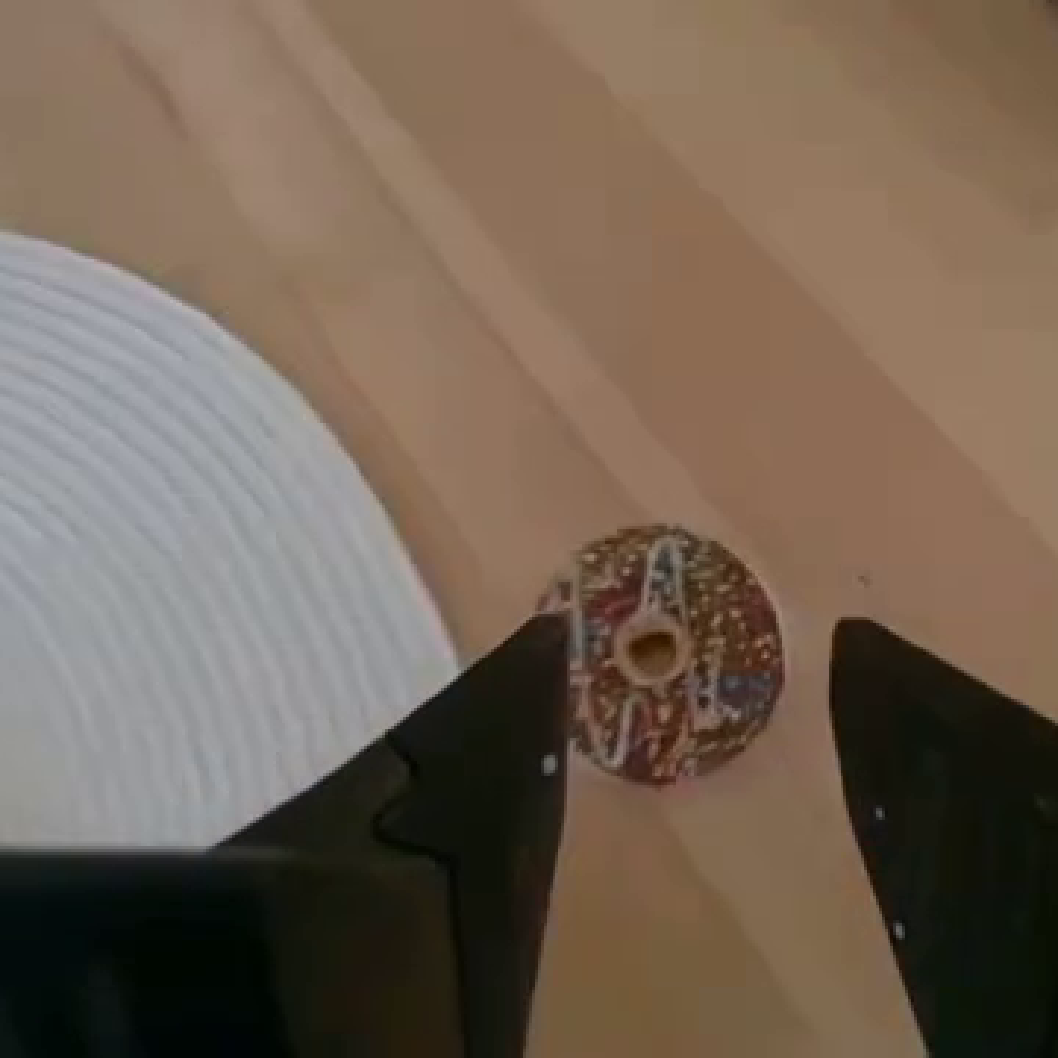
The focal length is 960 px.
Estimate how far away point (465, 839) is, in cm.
7.1
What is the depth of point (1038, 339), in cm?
20.5
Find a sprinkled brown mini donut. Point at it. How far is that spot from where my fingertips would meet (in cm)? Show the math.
Where the fingertips would meet: at (695, 684), depth: about 10.9 cm
Sprinkled brown mini donut: at (665, 692), depth: about 17.4 cm
Ahead = object depth - fingertip depth = 17.4 - 10.9 = 6.5 cm
Right of the fingertips: about 0.1 cm
Down from the fingertips: about 1.3 cm
Total distance = sqrt(ahead^2 + right^2 + down^2) = sqrt(6.5^2 + 0.1^2 + 1.3^2) = 6.6 cm
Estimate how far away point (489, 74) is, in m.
0.240
